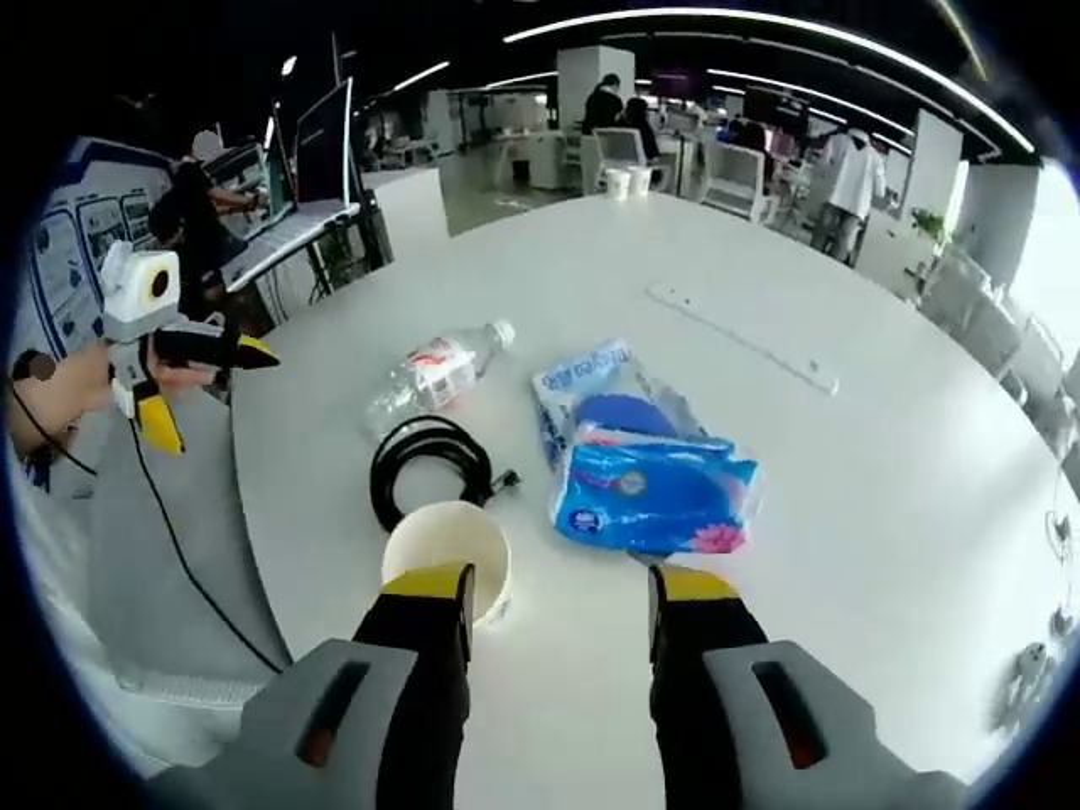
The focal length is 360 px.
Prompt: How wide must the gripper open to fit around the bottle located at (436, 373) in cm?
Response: 6.0cm

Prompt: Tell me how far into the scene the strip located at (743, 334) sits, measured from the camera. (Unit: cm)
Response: 41.1cm

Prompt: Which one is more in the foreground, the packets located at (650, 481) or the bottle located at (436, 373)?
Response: The packets

